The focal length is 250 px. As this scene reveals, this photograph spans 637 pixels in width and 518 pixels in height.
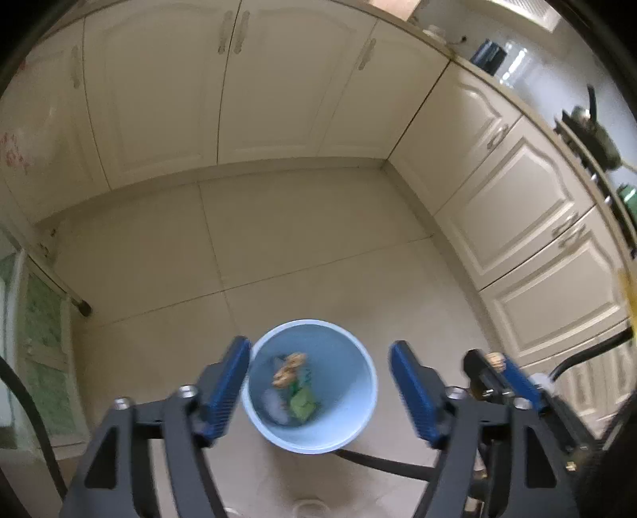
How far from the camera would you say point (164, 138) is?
618 millimetres

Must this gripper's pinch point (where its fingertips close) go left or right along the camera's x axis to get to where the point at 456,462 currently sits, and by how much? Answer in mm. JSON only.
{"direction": "right", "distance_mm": 37}

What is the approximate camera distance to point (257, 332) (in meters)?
0.677

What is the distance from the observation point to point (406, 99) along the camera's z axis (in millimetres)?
814

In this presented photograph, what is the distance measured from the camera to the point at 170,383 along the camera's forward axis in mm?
541

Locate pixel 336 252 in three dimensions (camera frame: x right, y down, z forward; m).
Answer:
(0.057, -0.099, 0.878)

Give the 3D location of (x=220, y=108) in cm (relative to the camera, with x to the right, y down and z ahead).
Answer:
(-31.6, -54.5, 62.5)

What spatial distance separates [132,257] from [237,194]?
0.441m

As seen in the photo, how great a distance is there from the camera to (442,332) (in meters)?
0.858

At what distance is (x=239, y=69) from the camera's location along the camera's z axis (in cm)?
52.0

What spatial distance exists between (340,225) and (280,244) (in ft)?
0.840

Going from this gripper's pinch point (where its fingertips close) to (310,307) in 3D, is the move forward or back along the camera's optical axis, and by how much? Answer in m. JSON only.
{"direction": "forward", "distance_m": 0.628}

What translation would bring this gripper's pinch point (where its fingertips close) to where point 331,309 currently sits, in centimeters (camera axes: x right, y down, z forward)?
(3.5, 5.3, 64.3)

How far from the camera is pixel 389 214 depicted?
41.84 inches

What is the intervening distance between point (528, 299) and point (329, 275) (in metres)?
0.736

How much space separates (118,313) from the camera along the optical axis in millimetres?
561

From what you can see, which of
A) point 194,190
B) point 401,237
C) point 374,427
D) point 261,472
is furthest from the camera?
point 401,237

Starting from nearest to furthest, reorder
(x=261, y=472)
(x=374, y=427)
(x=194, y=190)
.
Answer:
(x=261, y=472) < (x=374, y=427) < (x=194, y=190)

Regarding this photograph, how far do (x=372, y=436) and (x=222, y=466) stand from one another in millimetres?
418

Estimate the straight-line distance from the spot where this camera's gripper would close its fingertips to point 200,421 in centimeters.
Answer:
7.6

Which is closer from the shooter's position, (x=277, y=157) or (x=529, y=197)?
(x=529, y=197)

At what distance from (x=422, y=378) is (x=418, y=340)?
0.802 meters

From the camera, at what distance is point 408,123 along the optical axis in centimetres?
93.4

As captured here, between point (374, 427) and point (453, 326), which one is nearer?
point (374, 427)

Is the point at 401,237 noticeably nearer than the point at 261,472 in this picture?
No

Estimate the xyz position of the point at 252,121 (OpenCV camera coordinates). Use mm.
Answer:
(-231, -546, 724)

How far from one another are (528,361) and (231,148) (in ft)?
4.557
